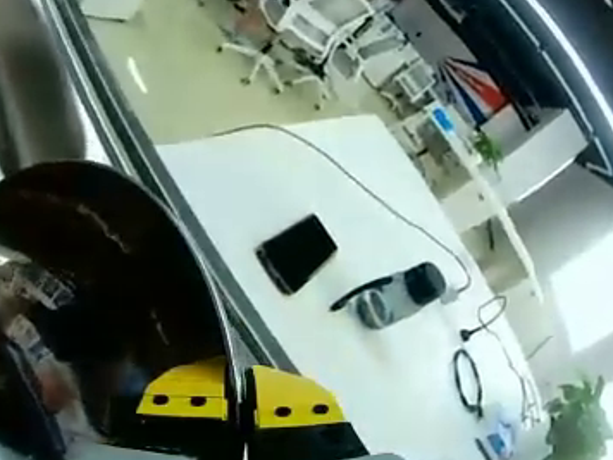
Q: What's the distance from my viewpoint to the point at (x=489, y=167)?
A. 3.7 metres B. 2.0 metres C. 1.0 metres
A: A
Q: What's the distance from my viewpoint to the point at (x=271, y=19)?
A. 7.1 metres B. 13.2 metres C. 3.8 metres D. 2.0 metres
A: D
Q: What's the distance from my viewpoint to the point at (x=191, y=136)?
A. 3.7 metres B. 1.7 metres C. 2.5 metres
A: B
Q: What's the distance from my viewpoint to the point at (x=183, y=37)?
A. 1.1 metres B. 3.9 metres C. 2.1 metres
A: C
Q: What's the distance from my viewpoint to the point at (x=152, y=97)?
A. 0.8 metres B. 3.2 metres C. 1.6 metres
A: C
